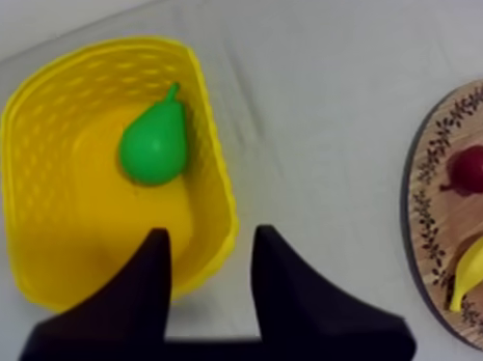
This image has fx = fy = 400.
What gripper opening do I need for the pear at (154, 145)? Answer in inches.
2.3 in
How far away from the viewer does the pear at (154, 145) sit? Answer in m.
0.354 m
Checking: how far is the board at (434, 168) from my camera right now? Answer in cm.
36.5 cm
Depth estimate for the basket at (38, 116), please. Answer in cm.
36.1 cm
